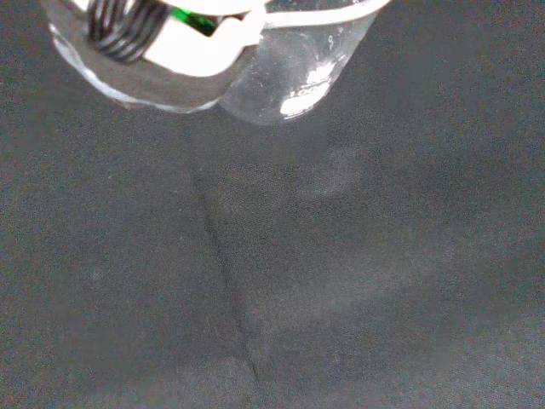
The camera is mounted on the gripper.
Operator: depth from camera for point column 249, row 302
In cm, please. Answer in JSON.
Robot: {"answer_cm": 22.2}
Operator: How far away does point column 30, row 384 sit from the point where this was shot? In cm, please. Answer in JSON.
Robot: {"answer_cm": 20.3}
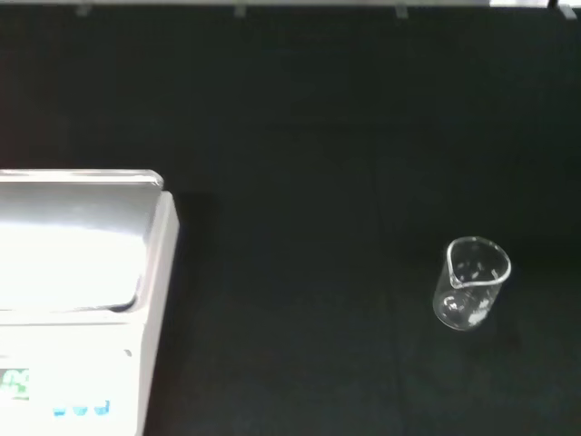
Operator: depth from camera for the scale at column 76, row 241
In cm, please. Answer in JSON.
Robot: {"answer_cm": 49.4}
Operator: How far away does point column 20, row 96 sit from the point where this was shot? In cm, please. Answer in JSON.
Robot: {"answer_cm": 76.4}
